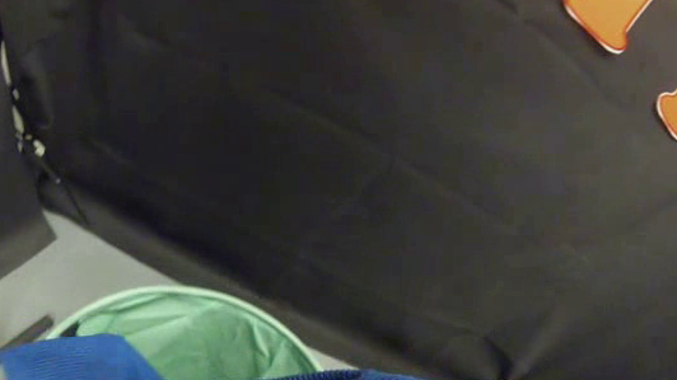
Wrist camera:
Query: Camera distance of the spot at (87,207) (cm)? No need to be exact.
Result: 79 centimeters.
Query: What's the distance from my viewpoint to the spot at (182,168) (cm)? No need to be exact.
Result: 72 centimeters.
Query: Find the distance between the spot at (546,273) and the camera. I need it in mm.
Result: 794 millimeters.
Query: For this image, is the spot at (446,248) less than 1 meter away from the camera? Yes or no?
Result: Yes.
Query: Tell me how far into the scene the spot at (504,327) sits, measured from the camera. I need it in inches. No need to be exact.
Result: 36 inches.
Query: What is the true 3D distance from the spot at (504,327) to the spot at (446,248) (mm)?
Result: 329 millimeters.
